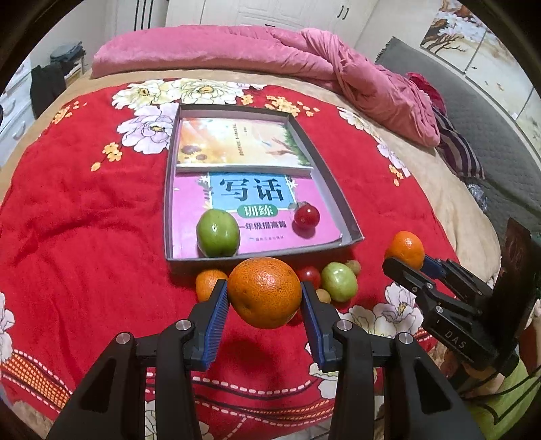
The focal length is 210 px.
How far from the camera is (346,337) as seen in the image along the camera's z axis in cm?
7.0

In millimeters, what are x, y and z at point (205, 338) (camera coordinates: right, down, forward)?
(-24, 43, 73)

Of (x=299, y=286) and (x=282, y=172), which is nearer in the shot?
(x=299, y=286)

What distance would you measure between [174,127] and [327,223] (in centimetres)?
27.2

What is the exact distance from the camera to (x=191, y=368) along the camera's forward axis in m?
0.07

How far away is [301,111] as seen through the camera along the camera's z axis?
43.2 centimetres

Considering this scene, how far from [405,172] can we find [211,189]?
47.2cm

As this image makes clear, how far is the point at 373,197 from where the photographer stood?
349 mm

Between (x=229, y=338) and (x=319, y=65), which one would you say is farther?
(x=319, y=65)

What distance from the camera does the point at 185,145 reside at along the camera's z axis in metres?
0.28

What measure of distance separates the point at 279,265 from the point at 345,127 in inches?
18.96

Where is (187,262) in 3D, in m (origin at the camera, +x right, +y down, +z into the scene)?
(-0.070, 0.027, 0.174)

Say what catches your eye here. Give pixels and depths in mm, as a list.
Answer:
- apple (218, 233): 188 mm
- tomato (307, 216): 244 mm
- tray (342, 202): 278 mm
- orange (264, 291): 99 mm

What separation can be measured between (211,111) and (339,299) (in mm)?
370

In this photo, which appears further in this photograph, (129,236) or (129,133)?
(129,133)

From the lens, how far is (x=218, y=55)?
483 millimetres

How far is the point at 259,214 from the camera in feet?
0.84

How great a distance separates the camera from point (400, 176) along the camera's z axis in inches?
16.17
